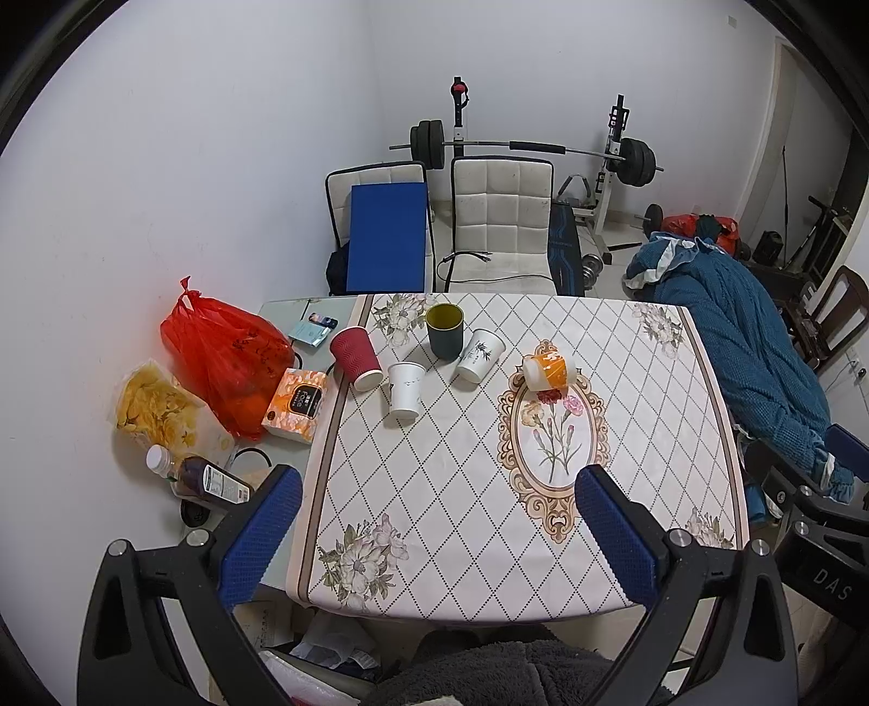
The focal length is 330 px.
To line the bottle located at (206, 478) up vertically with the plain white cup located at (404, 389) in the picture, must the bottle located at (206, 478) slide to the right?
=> yes
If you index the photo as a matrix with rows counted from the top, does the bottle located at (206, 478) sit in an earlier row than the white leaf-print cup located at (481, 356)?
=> no
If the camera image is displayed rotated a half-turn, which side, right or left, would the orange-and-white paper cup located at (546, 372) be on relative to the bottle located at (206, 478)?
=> left
